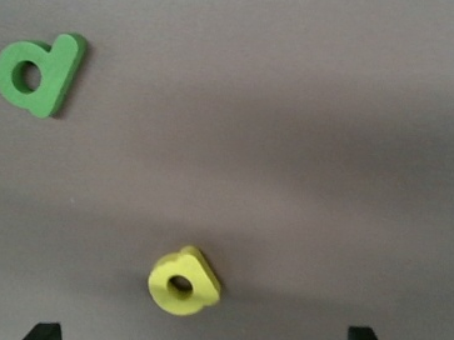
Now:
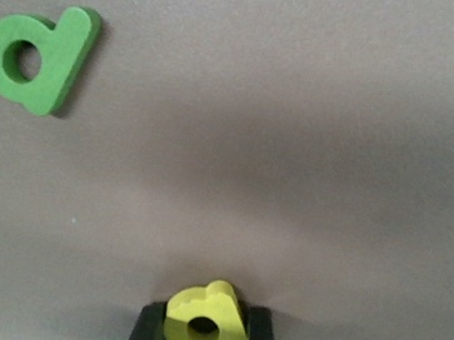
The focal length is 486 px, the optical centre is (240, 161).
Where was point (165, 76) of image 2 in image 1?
[138, 84]
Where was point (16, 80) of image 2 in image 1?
[23, 91]
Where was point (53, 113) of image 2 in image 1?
[52, 115]
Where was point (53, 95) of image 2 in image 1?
[51, 102]
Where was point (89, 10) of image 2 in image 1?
[76, 35]
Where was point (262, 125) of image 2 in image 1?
[215, 119]
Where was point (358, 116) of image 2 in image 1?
[289, 109]
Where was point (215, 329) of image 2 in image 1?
[190, 284]
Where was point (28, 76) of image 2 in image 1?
[31, 88]
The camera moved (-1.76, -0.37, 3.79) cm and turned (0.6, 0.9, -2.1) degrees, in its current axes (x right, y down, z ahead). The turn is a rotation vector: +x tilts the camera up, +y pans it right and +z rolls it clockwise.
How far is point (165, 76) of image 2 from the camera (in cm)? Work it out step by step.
In image 1: (138, 84)
Lens distortion: small
With the camera's turn undone = (138, 84) rotated by (-0.6, -0.9, 2.1) degrees = (133, 85)
Shift in x = 133 - 165 = -32 px
Pixels from centre = 133 - 240 = -107 px
Depth = (focal length · move right - pixels from centre · move ahead) / shift = (486 · (-1.76) - (-107) · 3.79) / (-32) = (-855.36 - (-405.53)) / (-32) = -449.83 / (-32) = 14.1 cm
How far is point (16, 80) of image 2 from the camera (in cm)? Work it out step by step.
In image 1: (23, 91)
Lens distortion: small
With the camera's turn undone = (23, 91) rotated by (-0.6, -0.9, 2.1) degrees = (17, 88)
Shift in y = 88 - 80 = 8 px, too small to triangulate
Depth by eye ≈ 13.2 cm
